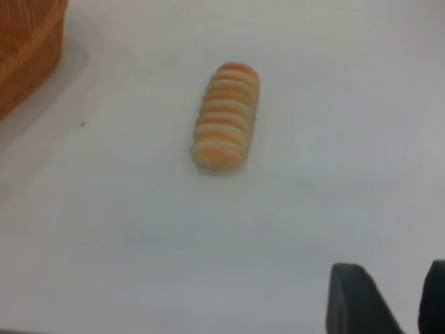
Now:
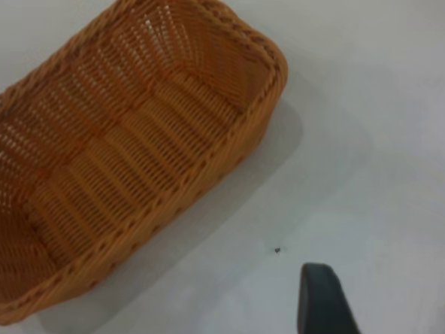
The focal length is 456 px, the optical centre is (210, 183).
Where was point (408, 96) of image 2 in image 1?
[163, 42]
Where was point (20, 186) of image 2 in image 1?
out of view
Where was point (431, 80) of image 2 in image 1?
[175, 32]
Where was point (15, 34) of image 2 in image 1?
out of view
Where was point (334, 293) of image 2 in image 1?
on the gripper
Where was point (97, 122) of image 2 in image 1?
out of view
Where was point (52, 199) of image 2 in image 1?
out of view
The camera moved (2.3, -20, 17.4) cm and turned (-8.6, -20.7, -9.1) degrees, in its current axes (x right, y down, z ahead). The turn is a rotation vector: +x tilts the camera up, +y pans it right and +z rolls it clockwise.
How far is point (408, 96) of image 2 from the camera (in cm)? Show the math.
In image 1: (163, 42)
Lens distortion: small
With the camera's turn undone = (163, 42) rotated by (8.6, 20.7, 9.1) degrees = (364, -38)
Shift in y = -38 - 96 = -134 px
Pixels from centre = -38 - 183 = -221 px
Depth = (focal length × move down - pixels from centre × move ahead) / shift = (456 × (-20) - (-221) × 17.4) / (-134) = (-9120 - (-3845.4)) / (-134) = -5274.6 / (-134) = 39.4 cm
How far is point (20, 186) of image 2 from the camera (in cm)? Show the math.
In image 1: out of view, so can't triangulate
Depth by eye ≈ 42.1 cm
